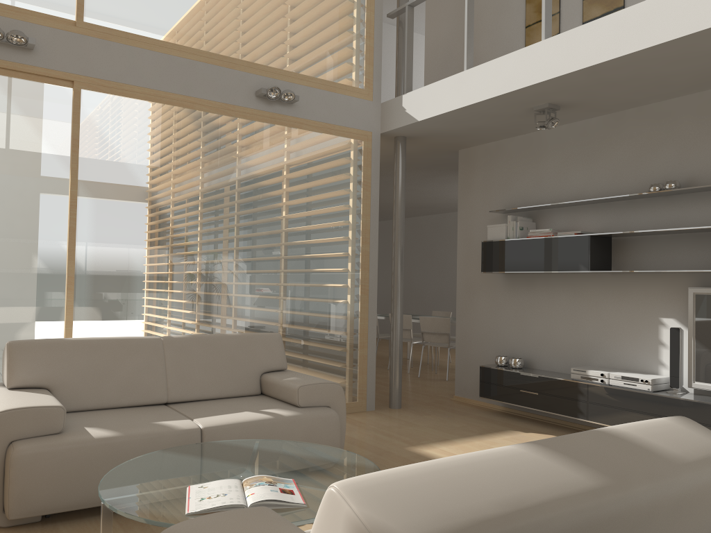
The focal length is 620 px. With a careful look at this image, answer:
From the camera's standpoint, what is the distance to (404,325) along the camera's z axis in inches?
341

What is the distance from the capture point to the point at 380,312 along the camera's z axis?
14.1 m

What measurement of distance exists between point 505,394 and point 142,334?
10.6ft

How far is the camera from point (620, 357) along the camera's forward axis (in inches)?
199

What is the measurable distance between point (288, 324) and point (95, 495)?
8.43ft

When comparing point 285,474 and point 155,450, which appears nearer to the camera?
point 285,474

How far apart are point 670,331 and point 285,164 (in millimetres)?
3386

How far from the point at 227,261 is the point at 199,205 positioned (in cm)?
51

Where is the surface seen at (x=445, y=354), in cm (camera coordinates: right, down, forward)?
(162, 158, 1108)

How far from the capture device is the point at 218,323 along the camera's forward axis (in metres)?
5.08

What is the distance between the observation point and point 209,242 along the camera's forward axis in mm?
5044

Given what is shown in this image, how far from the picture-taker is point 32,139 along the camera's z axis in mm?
4346

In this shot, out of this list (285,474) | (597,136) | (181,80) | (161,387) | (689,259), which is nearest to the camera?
(285,474)

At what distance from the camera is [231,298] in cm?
515

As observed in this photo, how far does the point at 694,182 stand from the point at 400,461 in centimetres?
299

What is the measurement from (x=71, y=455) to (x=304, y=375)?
1.61 m

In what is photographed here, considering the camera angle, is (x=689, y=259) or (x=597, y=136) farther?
(x=597, y=136)

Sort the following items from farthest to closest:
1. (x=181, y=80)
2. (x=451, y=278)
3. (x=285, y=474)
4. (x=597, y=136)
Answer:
(x=451, y=278)
(x=597, y=136)
(x=181, y=80)
(x=285, y=474)

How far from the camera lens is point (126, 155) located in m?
4.68

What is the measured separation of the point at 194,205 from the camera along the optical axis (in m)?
4.98

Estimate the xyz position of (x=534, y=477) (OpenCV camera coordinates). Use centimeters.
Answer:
(37, 44, 128)

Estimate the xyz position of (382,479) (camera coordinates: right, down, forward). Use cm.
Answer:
(5, 40, 115)

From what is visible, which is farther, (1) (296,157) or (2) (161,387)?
(1) (296,157)
